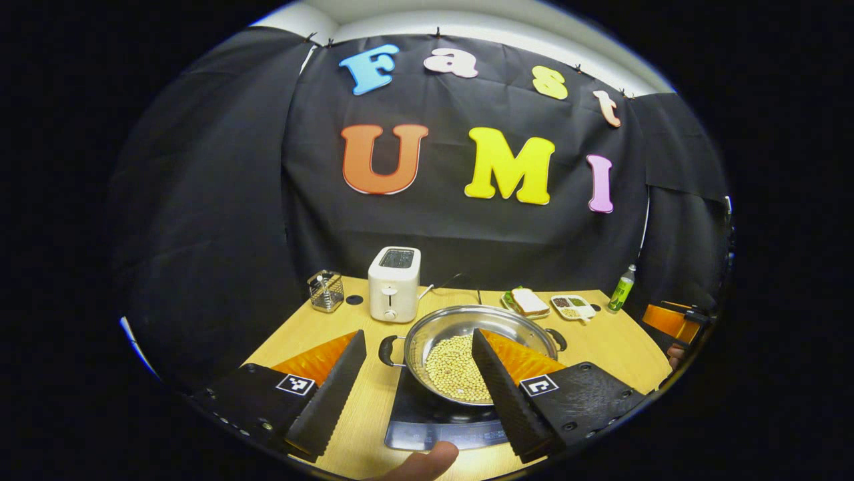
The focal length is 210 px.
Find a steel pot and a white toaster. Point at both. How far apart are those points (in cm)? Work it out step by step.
Steel pot: at (452, 321), depth ~ 38.6 cm
White toaster: at (395, 266), depth ~ 51.2 cm
Difference in the image plane ~ 16.4 cm
Depth difference = 51.2 - 38.6 = 12.6 cm
Distance = sqrt(difference in the image plane**2 + depth difference**2) = sqrt(16.4**2 + 12.6**2) = 20.7 cm
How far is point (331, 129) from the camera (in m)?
0.624
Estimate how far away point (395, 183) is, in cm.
69.0
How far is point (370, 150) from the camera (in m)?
0.655
